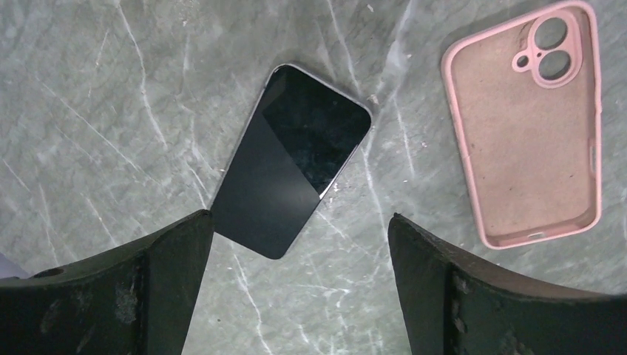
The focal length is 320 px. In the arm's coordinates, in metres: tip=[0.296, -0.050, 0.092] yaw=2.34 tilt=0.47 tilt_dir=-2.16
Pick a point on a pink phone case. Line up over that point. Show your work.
Pink phone case: at (526, 114)
Where the gripper would land: (316, 160)
Offset right in the picture ≈ 0.130 m
Offset up in the picture ≈ 0.034 m
Picture right, in the arm's axes = (cos(yaw), sin(yaw)) = (cos(2.34), sin(2.34)) = (-0.696, 0.718)
Picture up, in the arm's axes = (-sin(yaw), cos(yaw)) = (-0.718, -0.696)
Move = offset right × picture right + offset up × picture up = 0.130 × (-0.696, 0.718) + 0.034 × (-0.718, -0.696) = (-0.115, 0.070) m
Goal = tip + move = (0.296, -0.050) + (-0.115, 0.070) = (0.181, 0.020) m
Length of the move = √((-0.115)² + 0.070²) = 0.135 m
Lined up before moving (within 0.02 m)? 0.135 ≥ 0.02, so no
